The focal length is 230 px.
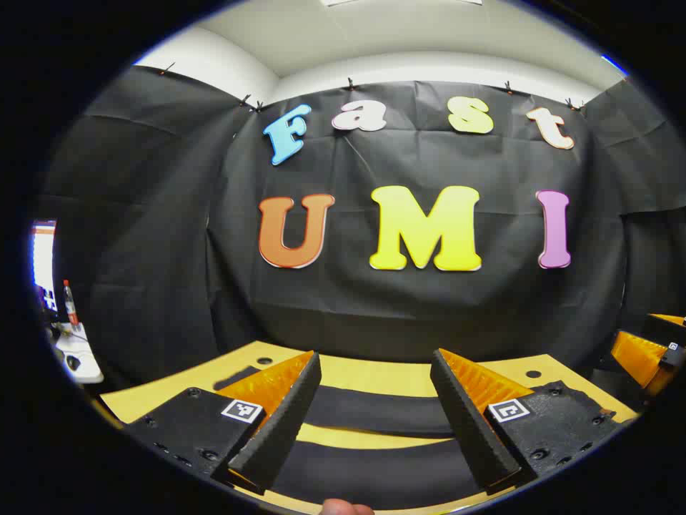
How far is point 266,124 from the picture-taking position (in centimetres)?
83.5

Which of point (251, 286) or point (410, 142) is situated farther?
point (251, 286)

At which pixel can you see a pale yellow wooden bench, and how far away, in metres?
[367, 372], 0.611 metres

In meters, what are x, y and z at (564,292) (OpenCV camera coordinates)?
(0.704, 0.127, 0.467)

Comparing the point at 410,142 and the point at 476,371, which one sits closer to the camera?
the point at 476,371

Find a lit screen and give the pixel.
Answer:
(43, 261)

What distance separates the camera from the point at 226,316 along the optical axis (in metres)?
0.809

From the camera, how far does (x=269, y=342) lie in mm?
806

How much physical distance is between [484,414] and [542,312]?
28.82 inches

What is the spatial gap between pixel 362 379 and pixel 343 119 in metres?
0.985

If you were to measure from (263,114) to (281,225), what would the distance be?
0.675m

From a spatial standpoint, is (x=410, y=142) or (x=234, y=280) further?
(x=234, y=280)

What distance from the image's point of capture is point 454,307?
59.2cm

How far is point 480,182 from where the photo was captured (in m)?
0.571

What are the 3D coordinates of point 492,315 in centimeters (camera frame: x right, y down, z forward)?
(44.2, 20.1, 55.7)

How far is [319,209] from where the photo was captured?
728 millimetres

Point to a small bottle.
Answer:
[70,304]

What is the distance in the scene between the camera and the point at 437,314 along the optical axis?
23.82 inches

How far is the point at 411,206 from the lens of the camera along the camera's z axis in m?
0.636

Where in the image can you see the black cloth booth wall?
(424, 307)

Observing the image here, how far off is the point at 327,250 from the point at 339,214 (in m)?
0.133
